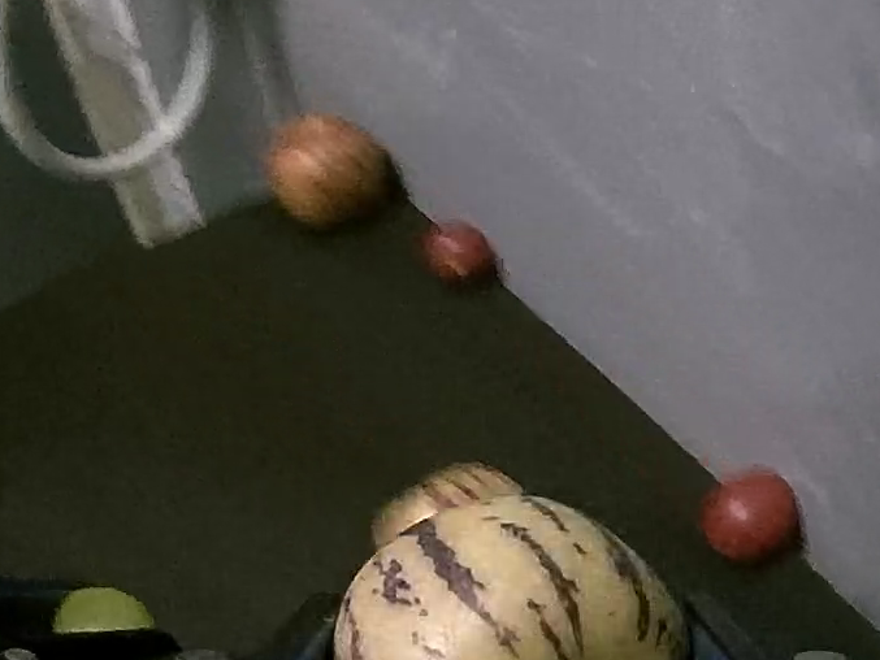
1. Someone named the side of the striped melon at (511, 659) that the small tan round fruit at (330, 172) is on and got it wrong. Which side did they name, right or left?
right
2. From the camera's view, the space between the small tan round fruit at (330, 172) and the striped melon lies on which side of the striped melon, right or left?
left
3. Is this statement false or true: the small red fruit at (749, 512) is larger than the small tan round fruit at (330, 172) in real life?
false
4. Would an on-camera flash light the small tan round fruit at (330, 172) more strongly than the small red fruit at (749, 512)?
no
5. If the striped melon were moved to exactly where the small red fruit at (749, 512) is, would it look smaller in the photo?
yes
6. If the small red fruit at (749, 512) were slid straight up to the top edge of the photo, would it still be in the left half?
no
